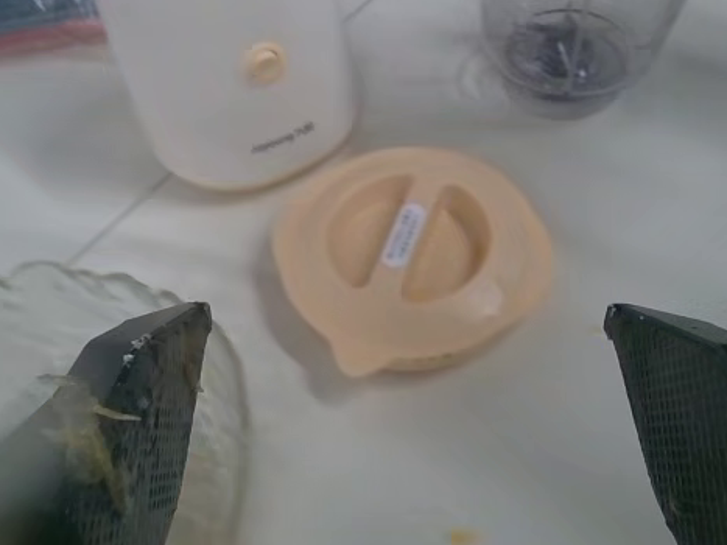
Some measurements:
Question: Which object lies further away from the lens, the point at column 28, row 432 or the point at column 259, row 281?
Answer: the point at column 259, row 281

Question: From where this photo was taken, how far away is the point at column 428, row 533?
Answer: approx. 23.2 cm

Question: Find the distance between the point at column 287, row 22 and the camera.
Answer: approx. 29.4 cm

